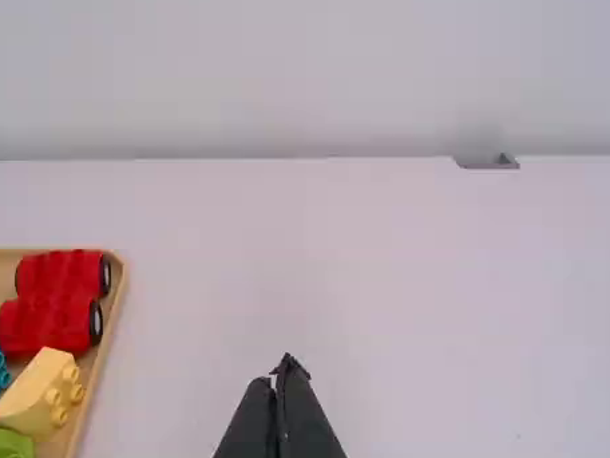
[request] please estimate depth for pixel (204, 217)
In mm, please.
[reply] Roughly 468mm from the viewpoint.
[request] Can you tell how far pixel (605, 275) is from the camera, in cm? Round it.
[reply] The depth is 43cm.
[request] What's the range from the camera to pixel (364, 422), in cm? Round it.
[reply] Somewhere near 31cm.
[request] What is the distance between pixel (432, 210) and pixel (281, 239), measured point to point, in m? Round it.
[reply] approx 0.15m
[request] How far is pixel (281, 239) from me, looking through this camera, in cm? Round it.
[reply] It's roughly 45cm from the lens.
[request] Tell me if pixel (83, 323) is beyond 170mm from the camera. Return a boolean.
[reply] True
